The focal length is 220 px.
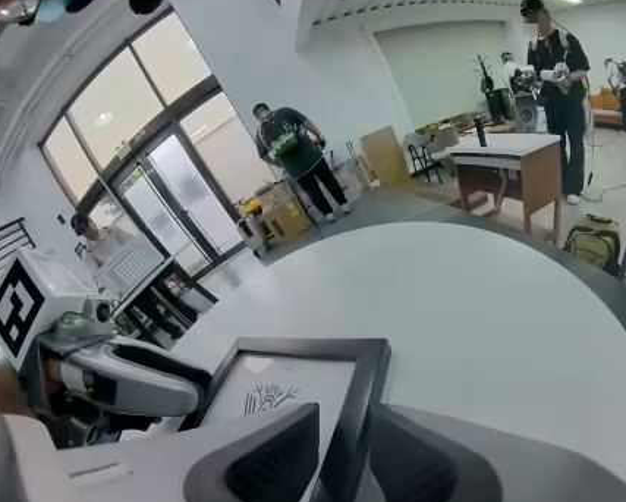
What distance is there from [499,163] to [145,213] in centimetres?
474.0

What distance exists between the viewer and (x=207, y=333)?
0.987 feet

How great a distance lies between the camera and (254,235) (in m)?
3.215

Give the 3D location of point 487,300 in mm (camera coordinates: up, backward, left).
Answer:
(-30, -123, -120)

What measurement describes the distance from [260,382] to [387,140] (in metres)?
3.895

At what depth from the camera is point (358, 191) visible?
10.531 ft

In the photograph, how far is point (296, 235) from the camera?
120.82 inches

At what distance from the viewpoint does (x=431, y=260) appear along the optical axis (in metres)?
0.189

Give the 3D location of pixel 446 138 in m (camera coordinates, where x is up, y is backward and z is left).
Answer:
(1.417, -2.322, -1.536)

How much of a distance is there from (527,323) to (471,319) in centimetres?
3.6

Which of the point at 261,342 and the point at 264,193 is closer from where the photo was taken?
the point at 261,342

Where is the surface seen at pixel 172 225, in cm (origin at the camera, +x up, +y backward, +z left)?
(51.8, -372.8, 247.9)

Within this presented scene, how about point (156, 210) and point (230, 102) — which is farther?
point (156, 210)

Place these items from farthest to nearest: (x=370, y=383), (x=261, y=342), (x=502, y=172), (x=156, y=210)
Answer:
(x=156, y=210)
(x=502, y=172)
(x=261, y=342)
(x=370, y=383)

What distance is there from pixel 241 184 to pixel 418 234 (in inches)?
151.33

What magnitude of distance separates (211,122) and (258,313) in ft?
13.231

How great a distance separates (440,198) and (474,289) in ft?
7.113

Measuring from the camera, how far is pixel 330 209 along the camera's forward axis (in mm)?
2786

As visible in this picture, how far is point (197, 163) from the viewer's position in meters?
3.488

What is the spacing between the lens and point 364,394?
106mm

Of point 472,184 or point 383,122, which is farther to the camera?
point 383,122

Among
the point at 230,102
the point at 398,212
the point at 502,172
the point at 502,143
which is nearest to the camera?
the point at 502,143

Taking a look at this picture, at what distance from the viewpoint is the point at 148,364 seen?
156 millimetres
